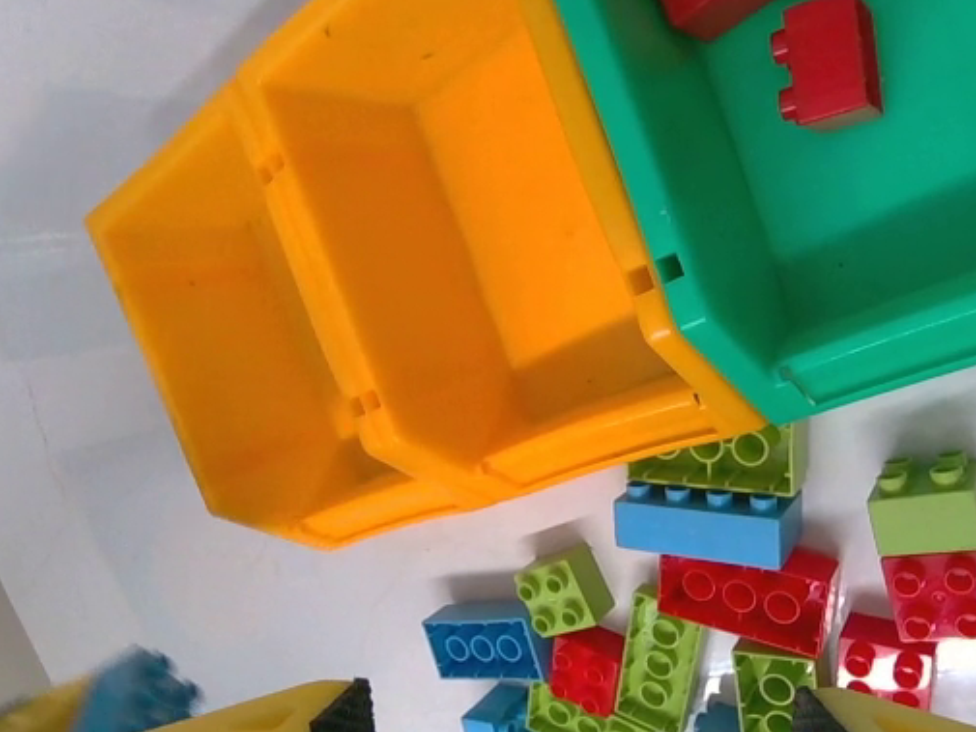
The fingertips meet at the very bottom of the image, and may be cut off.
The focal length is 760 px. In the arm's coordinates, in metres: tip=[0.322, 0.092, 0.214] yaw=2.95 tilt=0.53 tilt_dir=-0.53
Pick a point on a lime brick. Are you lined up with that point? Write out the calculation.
Lime brick: at (926, 508)
Where the gripper would land: (844, 416)
Error right in the image: about 0.027 m
Error up in the image: about -0.027 m
Image right, in the arm's axes = (cos(yaw), sin(yaw)) = (cos(2.95), sin(2.95)) = (-0.982, 0.190)
Image up, in the arm's axes = (-sin(yaw), cos(yaw)) = (-0.190, -0.982)
Move = error right * image right + error up * image up = 0.027 * (-0.982, 0.190) + (-0.027) * (-0.190, -0.982) = (-0.021, 0.032) m
Goal = tip + move = (0.322, 0.092) + (-0.021, 0.032) = (0.301, 0.124) m
Length of the move = sqrt((-0.021)^2 + 0.032^2) = 0.038 m
Lined up (within 0.02 m)? 0.038 >= 0.02, so no
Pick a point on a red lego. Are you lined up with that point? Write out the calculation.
Red lego: at (828, 39)
Where the gripper would land: (844, 416)
Error right in the image: about -0.017 m
Error up in the image: about 0.108 m
Image right, in the arm's axes = (cos(yaw), sin(yaw)) = (cos(2.95), sin(2.95)) = (-0.982, 0.190)
Image up, in the arm's axes = (-sin(yaw), cos(yaw)) = (-0.190, -0.982)
Move = error right * image right + error up * image up = -0.017 * (-0.982, 0.190) + 0.108 * (-0.190, -0.982) = (-0.004, -0.109) m
Goal = tip + move = (0.322, 0.092) + (-0.004, -0.109) = (0.318, -0.017) m
Length of the move = sqrt((-0.004)^2 + (-0.109)^2) = 0.109 m
Lined up (within 0.02 m)? 0.109 >= 0.02, so no
